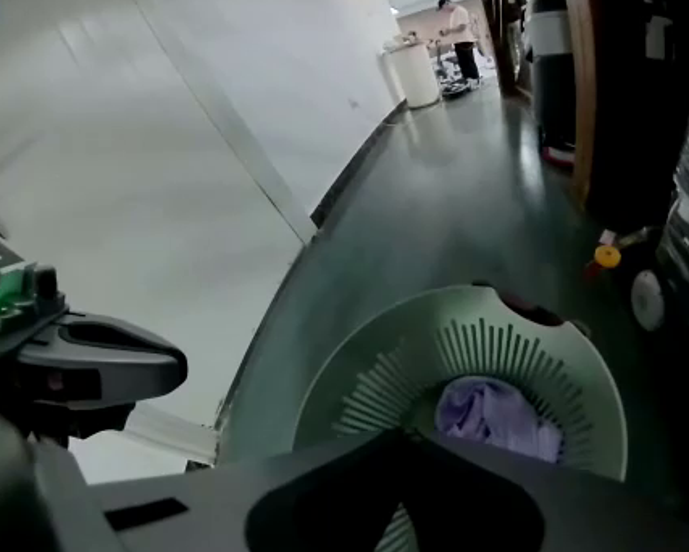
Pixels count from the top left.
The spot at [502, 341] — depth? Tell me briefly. Close to 288 mm.
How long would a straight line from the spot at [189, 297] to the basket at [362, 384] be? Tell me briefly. About 697 mm.
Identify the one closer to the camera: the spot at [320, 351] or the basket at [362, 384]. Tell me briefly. The basket at [362, 384], I think.
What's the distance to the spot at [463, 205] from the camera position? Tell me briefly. 864 mm.
